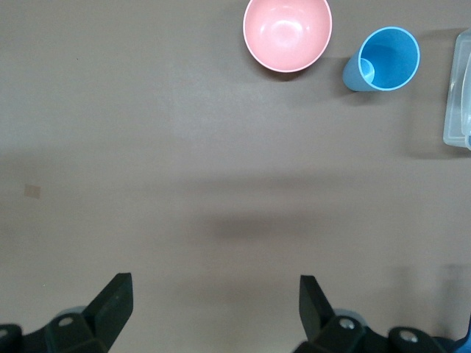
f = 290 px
The bowl seen at 287,32: lateral and vertical shift needed to align the TCP, in cm? Answer in a sentence. Answer: Move 9.6 cm to the right and 26.2 cm up to align with the bowl seen at 287,32.
How far ahead of the fingertips is the bowl seen at 287,32, measured along the gripper's pointing direction, in cm? Tell me briefly. Answer: 33.4 cm or so.
